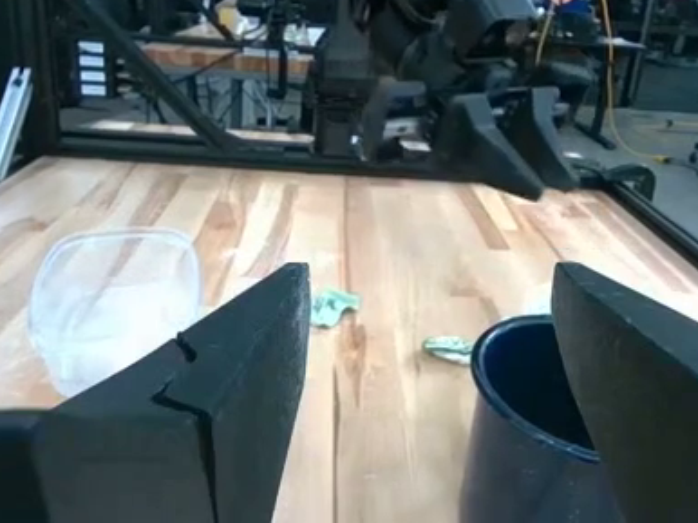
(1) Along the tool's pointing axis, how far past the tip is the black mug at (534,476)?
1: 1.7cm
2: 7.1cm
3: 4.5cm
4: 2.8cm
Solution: 3
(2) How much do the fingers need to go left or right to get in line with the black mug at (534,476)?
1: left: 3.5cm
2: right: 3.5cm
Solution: 2
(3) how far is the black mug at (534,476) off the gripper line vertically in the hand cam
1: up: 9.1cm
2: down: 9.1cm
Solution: 2
